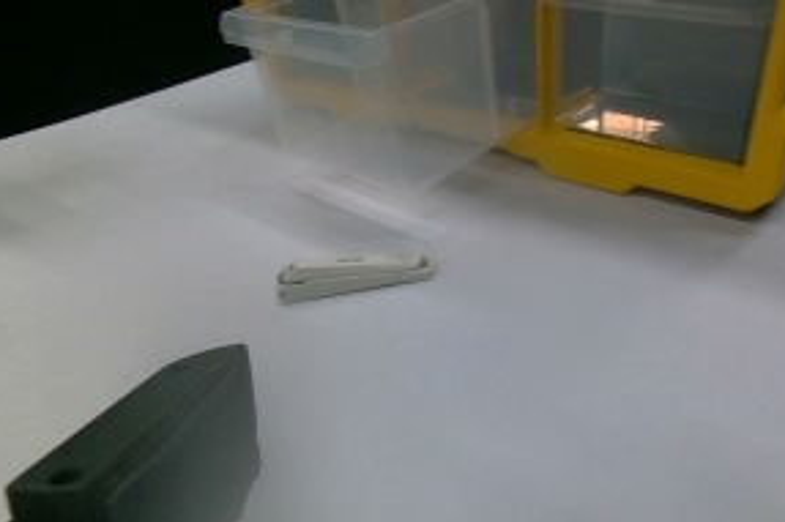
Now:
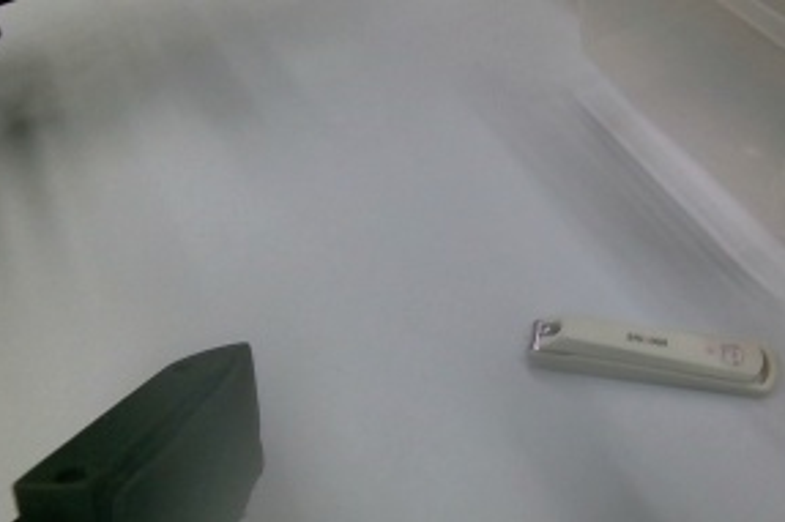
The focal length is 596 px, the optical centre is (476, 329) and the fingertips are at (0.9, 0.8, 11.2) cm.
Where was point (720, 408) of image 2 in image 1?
[406, 289]
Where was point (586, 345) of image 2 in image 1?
[312, 270]
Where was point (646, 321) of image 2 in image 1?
[347, 255]
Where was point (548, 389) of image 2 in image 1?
[296, 308]
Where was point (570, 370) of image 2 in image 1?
[309, 298]
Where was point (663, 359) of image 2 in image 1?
[361, 267]
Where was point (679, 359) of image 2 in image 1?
[371, 264]
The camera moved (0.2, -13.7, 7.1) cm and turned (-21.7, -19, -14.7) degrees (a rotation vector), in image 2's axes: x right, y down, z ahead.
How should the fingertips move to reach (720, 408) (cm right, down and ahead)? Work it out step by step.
Match in image 1: (406, 289)
Lens distortion: small
Without the rotation = (406, 289) rotated by (21.7, 19, 14.7) degrees = (656, 49)
Parallax in y = 49 - 408 = -359 px
Pixels from centre = 49 - 329 = -280 px
Depth = (focal length * move down - pixels from centre * move ahead) / parallax = (596 * (-13.7) - (-280) * 7.1) / (-359) = (-8165.2 - (-1988)) / (-359) = -6177.2 / (-359) = 17.2 cm
Right of the camera = (x - centre x) * depth / focal length = (720 - 476) * 17.2 / 596 = 7.0 cm
Down from the camera = (y - centre y) * depth / focal length = (408 - 329) * 17.2 / 596 = 2.3 cm
From the fingertips = (right, down, depth) - fingertips = (7.0, 2.3, 17.2) - (0.9, 0.8, 11.2) = (6.1, 1.5, 6.0) cm
Between the fingers? no
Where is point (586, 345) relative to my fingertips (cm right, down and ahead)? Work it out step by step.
Match in image 1: (312, 270)
Lens distortion: small
Without the rotation = (312, 270) rotated by (21.7, 19, 14.7) degrees = (560, 8)
Parallax in y = 8 - 345 = -337 px
Pixels from centre = 8 - 329 = -321 px
Depth = (focal length * move down - pixels from centre * move ahead) / parallax = (596 * (-13.7) - (-321) * 7.1) / (-337) = (-8165.2 - (-2279.1)) / (-337) = -5886.1 / (-337) = 17.5 cm
Right of the camera = (x - centre x) * depth / focal length = (586 - 476) * 17.5 / 596 = 3.2 cm
Down from the camera = (y - centre y) * depth / focal length = (345 - 329) * 17.5 / 596 = 0.5 cm
From the fingertips = (right, down, depth) - fingertips = (3.2, 0.5, 17.5) - (0.9, 0.8, 11.2) = (2.3, -0.3, 6.3) cm
Between the fingers? no
